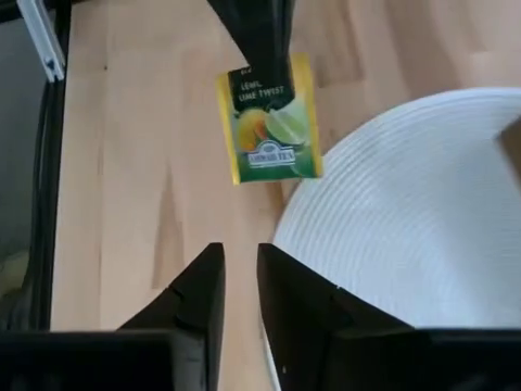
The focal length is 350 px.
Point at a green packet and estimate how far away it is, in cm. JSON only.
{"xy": [267, 112], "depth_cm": 21.6}
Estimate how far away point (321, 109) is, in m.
0.323
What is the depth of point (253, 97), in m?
0.216
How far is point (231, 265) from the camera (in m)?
0.302
